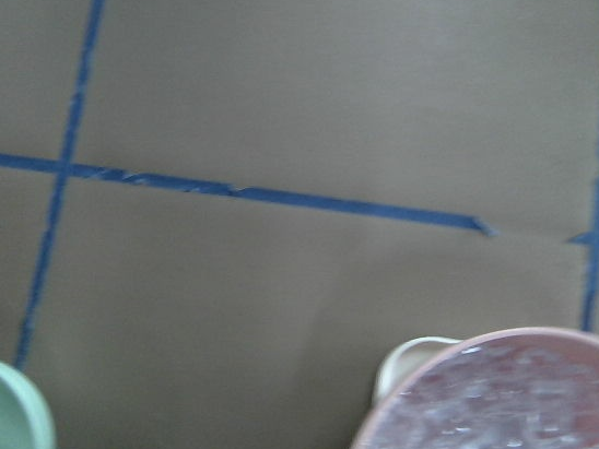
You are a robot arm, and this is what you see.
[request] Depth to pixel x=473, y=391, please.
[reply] Somewhere near 31.6 centimetres.
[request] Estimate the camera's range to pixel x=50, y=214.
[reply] About 38.6 centimetres.
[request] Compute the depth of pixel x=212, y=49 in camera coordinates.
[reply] Looks like 40.0 centimetres.
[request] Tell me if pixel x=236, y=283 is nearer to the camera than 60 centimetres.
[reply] yes
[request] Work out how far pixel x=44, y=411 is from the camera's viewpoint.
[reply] Maybe 35.4 centimetres.
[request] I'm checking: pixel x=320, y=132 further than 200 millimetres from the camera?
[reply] yes
